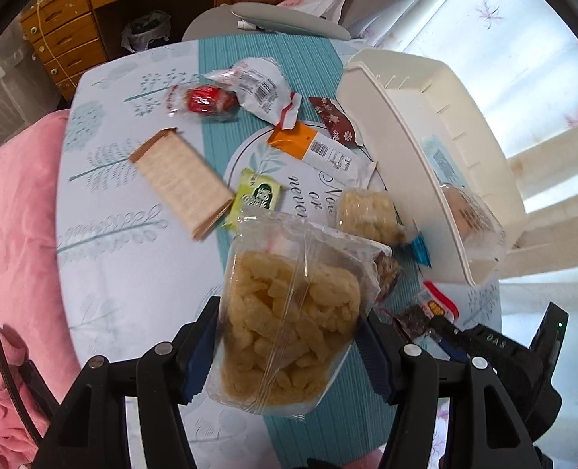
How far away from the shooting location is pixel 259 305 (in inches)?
3.27

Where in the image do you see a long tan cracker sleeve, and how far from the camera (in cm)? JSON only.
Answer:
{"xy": [181, 183], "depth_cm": 23.1}

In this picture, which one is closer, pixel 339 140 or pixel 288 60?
pixel 339 140

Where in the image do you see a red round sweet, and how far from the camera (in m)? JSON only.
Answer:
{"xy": [205, 99], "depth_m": 0.235}

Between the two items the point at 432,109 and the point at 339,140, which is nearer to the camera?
the point at 339,140

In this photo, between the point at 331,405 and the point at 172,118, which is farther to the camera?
the point at 172,118

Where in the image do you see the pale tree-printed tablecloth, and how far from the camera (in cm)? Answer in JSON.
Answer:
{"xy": [127, 280], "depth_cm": 21.3}

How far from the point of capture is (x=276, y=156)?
0.276 m

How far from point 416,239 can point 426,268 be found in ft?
0.181

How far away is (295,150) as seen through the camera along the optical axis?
0.887 ft

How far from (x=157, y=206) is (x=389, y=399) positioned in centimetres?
25.9

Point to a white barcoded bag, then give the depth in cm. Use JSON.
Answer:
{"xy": [257, 86], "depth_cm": 22.5}

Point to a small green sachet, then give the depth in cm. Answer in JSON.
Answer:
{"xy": [257, 197], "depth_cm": 24.3}

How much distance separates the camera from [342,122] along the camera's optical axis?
0.931 feet

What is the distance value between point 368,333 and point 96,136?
0.357 meters

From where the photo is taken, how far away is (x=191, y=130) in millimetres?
258

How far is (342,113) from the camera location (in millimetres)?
295

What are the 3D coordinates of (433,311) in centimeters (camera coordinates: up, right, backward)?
(-8.4, 16.0, -22.8)

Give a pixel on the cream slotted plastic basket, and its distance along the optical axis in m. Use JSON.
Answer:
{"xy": [370, 129], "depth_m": 0.275}

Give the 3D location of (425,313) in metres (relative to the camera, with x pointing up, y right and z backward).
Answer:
(-0.086, 0.151, -0.231)

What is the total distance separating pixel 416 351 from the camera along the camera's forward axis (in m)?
0.070

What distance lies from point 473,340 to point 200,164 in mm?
332

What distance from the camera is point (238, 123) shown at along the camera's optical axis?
273 mm
